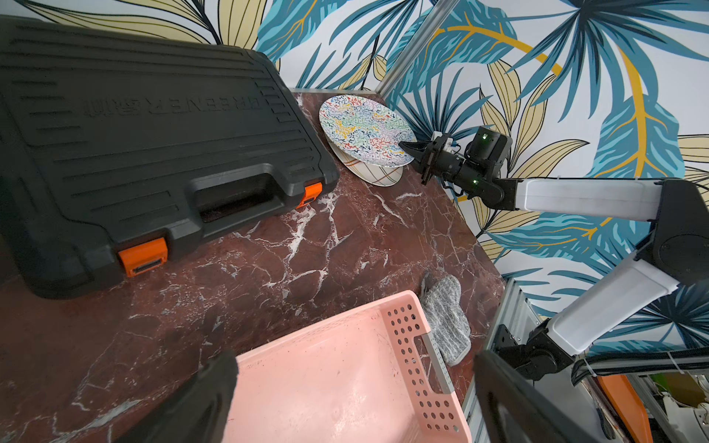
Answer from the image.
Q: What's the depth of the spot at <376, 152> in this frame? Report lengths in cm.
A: Approx. 59.0 centimetres
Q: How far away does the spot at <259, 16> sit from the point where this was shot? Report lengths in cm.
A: Approx. 43.3 centimetres
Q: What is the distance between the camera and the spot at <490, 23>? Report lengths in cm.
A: Approx. 64.5 centimetres
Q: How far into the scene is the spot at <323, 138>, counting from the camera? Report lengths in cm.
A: Approx. 57.3 centimetres
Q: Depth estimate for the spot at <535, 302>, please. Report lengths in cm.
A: Approx. 79.0 centimetres
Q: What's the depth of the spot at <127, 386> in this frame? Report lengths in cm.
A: Approx. 24.2 centimetres
